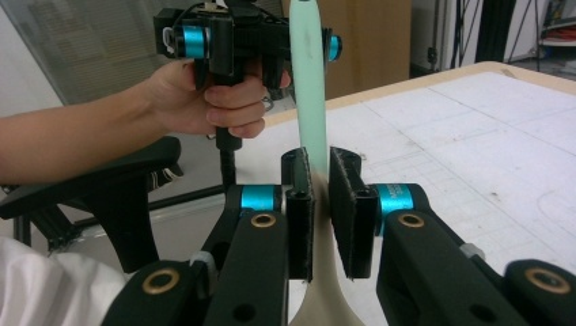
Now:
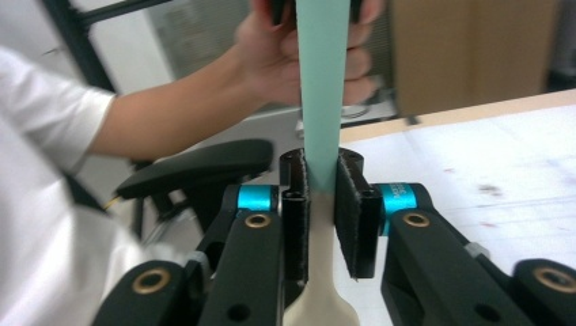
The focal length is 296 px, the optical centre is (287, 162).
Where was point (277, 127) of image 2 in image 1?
hidden
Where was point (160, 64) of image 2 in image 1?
[29, 67]
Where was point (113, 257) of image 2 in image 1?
[9, 270]
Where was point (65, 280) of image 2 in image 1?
out of view
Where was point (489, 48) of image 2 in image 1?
[366, 46]
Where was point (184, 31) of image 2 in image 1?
[57, 28]
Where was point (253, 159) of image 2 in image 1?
[160, 155]
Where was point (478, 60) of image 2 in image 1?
[359, 56]
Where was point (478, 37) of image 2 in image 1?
[357, 37]
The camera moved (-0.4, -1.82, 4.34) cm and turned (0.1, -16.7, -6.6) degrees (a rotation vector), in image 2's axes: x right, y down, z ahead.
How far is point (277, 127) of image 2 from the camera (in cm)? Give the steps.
In image 1: hidden, so can't triangulate
Depth: about 248.3 cm
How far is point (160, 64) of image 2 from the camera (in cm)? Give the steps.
In image 1: (29, 67)
Lens distortion: small
With the camera's turn undone = (29, 67) rotated by (-0.1, 16.7, 6.6) degrees = (162, 64)
Disparity in x = 162 - 160 = 2 px, too small to triangulate
Depth: about 270.4 cm
